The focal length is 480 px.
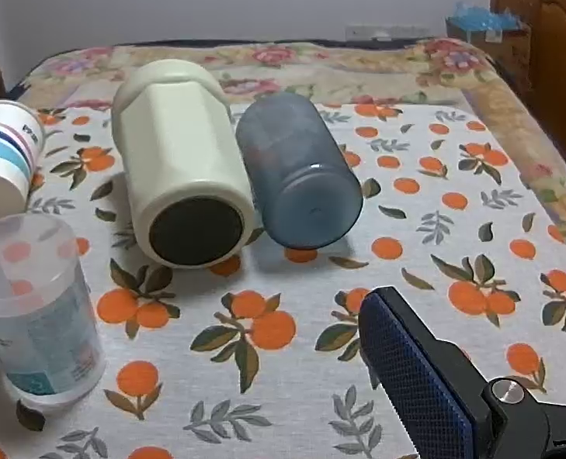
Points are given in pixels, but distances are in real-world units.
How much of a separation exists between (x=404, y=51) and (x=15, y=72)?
203.0 cm

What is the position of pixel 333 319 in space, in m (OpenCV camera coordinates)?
(0.029, 0.050, 0.263)

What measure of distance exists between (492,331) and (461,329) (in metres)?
0.020

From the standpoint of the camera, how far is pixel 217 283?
0.282 meters

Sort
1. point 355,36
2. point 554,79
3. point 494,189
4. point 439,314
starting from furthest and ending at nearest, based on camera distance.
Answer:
point 355,36 > point 554,79 > point 494,189 > point 439,314

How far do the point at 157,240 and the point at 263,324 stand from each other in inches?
2.96

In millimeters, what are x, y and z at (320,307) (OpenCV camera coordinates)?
(22, 44, 270)

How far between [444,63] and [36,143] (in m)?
1.208

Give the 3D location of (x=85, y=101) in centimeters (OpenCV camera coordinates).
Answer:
(-47.3, -30.8, 105.4)

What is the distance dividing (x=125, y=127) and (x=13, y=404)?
0.616ft

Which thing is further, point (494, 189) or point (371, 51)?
point (371, 51)

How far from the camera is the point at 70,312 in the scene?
0.182m

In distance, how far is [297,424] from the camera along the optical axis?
212 millimetres

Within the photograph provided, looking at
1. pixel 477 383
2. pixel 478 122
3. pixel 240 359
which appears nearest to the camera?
pixel 477 383

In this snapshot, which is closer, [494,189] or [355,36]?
[494,189]

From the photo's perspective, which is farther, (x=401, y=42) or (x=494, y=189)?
(x=401, y=42)

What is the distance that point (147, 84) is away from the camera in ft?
1.004

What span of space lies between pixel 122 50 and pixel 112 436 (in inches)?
55.26

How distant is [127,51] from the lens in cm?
135.0

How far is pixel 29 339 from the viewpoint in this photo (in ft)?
0.560

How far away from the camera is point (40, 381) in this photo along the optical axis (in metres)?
0.190

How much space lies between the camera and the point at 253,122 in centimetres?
32.0

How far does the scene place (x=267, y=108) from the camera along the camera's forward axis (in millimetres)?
325
